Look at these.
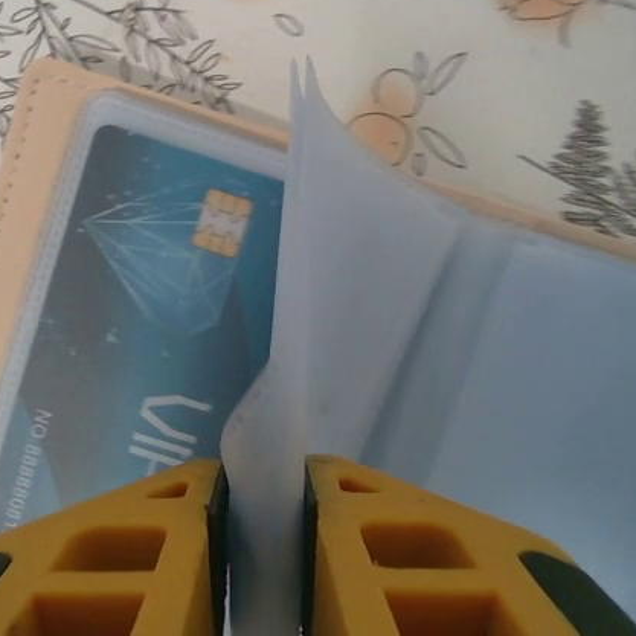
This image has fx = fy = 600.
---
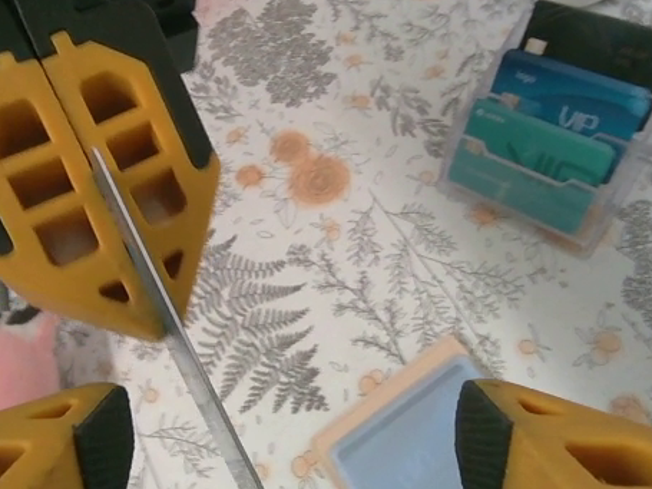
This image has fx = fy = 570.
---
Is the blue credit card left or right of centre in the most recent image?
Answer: Right
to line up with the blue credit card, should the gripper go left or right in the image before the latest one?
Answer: Left
